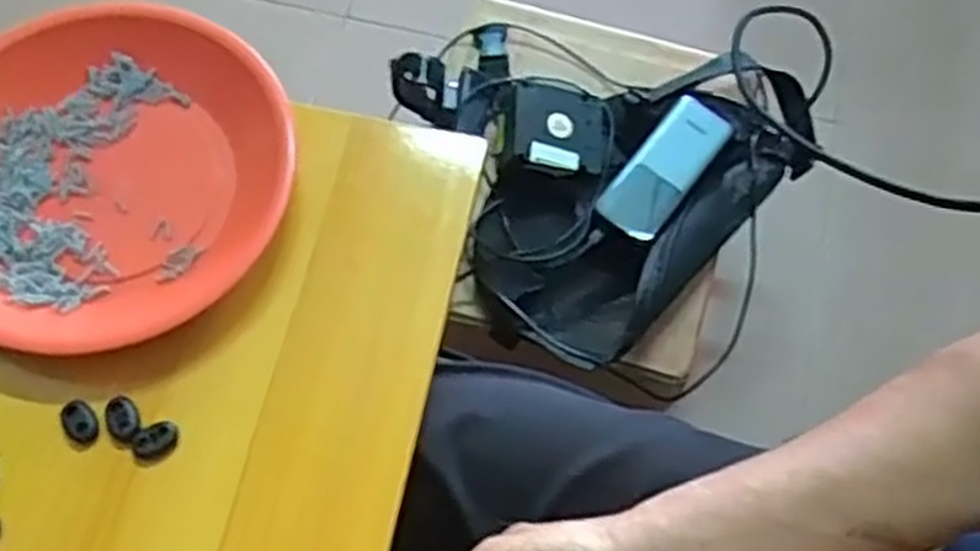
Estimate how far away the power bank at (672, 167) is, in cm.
76.4
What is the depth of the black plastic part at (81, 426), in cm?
45.1
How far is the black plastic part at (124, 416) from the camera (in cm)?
45.0
